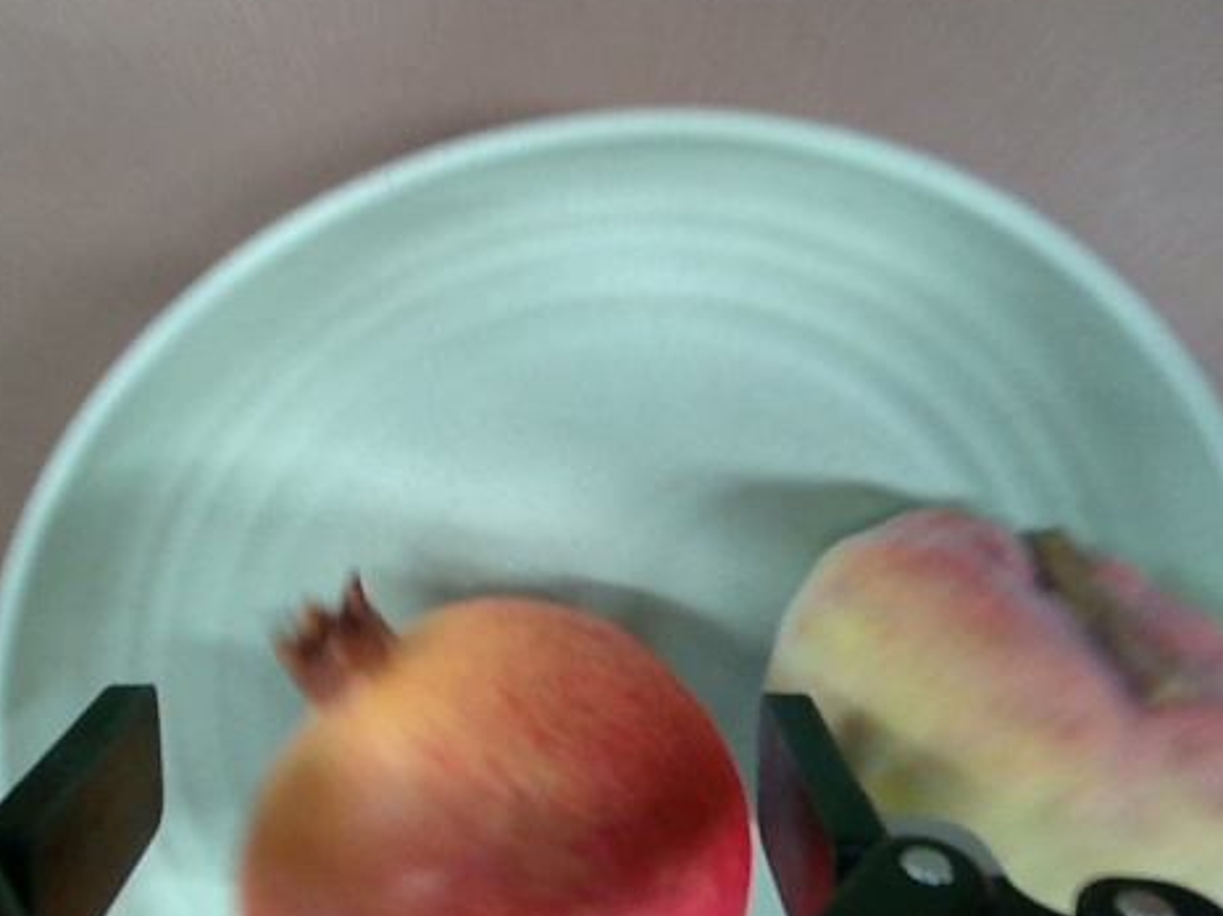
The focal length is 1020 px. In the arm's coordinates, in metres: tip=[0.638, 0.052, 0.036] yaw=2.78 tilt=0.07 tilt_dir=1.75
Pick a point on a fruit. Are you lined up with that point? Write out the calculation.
Fruit: at (503, 788)
Where the gripper would land: (468, 714)
Error right in the picture: about 0.005 m
Error up in the picture: about 0.001 m
Picture right, in the arm's axes = (cos(yaw), sin(yaw)) = (cos(2.78), sin(2.78)) = (-0.935, 0.354)
Picture up, in the arm's axes = (-sin(yaw), cos(yaw)) = (-0.354, -0.935)
Move = error right * picture right + error up * picture up = 0.005 * (-0.935, 0.354) + 0.001 * (-0.354, -0.935) = (-0.005, 0.001) m
New position = tip + move = (0.638, 0.052) + (-0.005, 0.001) = (0.633, 0.053) m
Distance to move = sqrt((-0.005)^2 + 0.001^2) = 0.005 m
Lined up (within 0.02 m)? 0.005 < 0.02, so yes
